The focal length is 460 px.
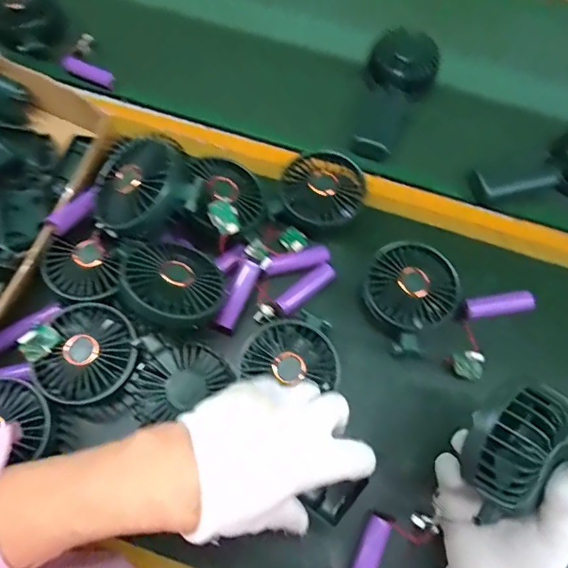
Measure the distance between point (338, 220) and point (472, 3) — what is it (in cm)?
44.9

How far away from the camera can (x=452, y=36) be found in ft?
2.22

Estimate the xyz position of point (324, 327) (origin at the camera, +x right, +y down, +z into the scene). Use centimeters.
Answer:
(3.8, 4.1, 43.1)

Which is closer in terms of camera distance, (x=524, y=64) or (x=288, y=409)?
(x=288, y=409)

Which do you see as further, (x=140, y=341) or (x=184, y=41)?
(x=184, y=41)

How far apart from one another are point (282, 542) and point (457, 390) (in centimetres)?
20.3

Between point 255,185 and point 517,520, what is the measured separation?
35.5 centimetres

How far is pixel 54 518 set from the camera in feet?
0.79

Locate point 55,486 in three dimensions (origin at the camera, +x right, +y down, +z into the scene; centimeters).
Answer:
(-12.5, 11.1, 25.1)

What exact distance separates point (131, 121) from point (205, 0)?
35.6 cm

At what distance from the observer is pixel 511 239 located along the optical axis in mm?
485

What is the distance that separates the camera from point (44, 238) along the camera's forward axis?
41.9cm

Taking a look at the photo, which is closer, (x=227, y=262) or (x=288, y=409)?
(x=288, y=409)

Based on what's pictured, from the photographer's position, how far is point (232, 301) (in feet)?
1.41

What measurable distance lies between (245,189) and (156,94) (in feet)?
0.88

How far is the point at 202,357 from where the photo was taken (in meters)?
0.39

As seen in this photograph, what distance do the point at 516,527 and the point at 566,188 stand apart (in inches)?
14.30

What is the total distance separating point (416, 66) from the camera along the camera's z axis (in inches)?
21.66

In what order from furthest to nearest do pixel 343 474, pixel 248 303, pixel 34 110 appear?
1. pixel 34 110
2. pixel 248 303
3. pixel 343 474

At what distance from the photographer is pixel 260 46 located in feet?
1.95

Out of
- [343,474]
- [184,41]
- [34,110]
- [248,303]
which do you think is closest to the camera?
[343,474]

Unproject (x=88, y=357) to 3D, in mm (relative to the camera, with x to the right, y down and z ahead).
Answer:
(-164, 62, 385)

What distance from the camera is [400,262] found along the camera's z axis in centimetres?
43.6
